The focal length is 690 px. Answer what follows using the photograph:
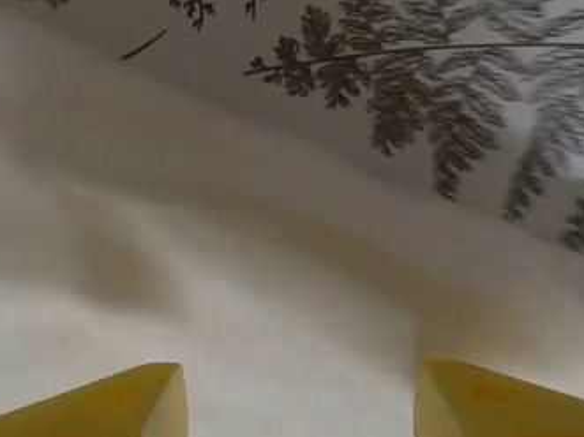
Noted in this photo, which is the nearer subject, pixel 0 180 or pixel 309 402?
pixel 0 180

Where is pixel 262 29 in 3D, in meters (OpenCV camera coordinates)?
(-0.004, -0.028, 0.098)

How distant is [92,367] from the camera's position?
0.120 metres

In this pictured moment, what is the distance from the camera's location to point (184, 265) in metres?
0.115

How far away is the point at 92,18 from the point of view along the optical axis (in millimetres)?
95

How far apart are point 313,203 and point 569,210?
43 millimetres

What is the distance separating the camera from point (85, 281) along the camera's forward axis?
0.373ft

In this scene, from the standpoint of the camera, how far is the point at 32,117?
10.2cm

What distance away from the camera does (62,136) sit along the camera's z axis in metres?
0.104

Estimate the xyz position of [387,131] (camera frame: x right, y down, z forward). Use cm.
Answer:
(1.5, -1.4, 10.7)

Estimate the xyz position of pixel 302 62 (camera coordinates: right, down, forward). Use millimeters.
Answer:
(2, -23, 101)

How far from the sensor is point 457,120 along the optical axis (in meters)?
0.107

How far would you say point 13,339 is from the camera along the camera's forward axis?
0.116 metres

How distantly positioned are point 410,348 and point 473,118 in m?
0.044

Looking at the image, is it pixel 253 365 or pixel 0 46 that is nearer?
pixel 0 46

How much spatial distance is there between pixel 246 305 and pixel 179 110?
0.117 feet

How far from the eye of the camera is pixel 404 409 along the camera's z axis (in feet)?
0.435

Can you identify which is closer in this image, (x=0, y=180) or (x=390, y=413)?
(x=0, y=180)

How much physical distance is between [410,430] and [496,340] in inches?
0.96

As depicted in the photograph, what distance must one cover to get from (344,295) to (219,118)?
3.8 centimetres

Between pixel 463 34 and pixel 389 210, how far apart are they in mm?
31
